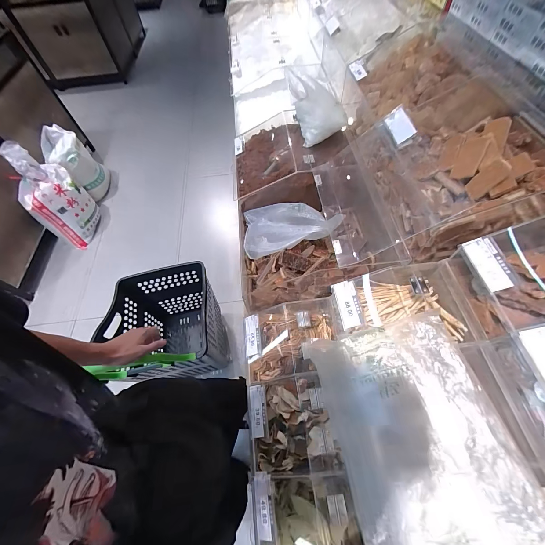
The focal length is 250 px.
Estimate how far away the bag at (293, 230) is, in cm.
72.2
